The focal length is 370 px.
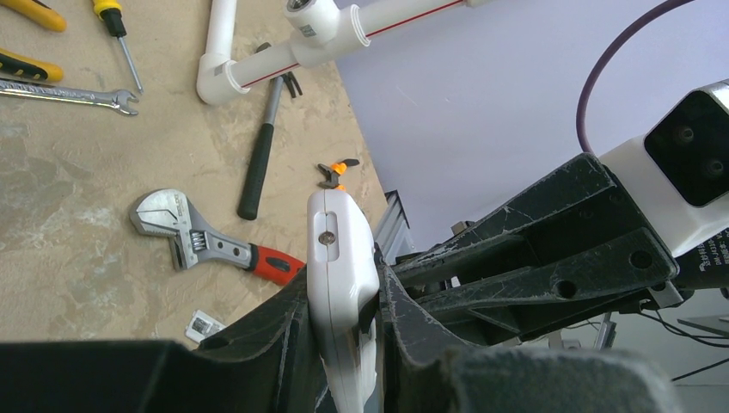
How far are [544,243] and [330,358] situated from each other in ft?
0.401

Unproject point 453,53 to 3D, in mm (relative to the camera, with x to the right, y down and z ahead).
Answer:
(153, -287, 678)

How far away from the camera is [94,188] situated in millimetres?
263

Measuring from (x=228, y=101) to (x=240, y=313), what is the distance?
21.2cm

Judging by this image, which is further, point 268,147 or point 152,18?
point 268,147

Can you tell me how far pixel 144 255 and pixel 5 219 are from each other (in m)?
0.086

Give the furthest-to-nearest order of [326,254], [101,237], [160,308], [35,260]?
1. [160,308]
2. [101,237]
3. [35,260]
4. [326,254]

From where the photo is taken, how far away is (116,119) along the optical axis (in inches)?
11.37

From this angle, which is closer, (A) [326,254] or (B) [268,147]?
(A) [326,254]

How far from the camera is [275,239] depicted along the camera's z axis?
43.5cm

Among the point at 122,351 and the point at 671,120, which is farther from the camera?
the point at 671,120

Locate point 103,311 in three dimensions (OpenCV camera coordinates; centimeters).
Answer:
(-18.4, 7.0, 25.2)

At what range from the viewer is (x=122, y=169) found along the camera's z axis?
0.935ft

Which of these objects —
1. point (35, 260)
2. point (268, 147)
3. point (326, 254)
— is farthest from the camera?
point (268, 147)

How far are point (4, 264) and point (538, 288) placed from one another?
0.951 feet

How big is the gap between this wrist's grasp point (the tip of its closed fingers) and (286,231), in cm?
32.4

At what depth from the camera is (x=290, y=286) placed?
11.9 cm

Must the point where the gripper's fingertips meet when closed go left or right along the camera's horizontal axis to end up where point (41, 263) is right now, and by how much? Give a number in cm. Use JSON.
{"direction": "left", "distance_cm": 19.6}

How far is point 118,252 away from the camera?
269 mm

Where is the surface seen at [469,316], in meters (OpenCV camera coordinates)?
(0.050, 0.053, 0.184)

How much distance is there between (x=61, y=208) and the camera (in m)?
0.242

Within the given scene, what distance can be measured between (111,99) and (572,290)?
1.110 ft

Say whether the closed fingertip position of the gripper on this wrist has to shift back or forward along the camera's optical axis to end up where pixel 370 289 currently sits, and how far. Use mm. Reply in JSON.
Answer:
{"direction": "back", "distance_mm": 41}

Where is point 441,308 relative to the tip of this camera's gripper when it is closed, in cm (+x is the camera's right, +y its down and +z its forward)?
(3.9, 1.9, 1.3)

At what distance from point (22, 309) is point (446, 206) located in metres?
0.717

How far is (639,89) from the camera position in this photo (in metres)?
0.636

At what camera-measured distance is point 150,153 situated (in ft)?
1.018
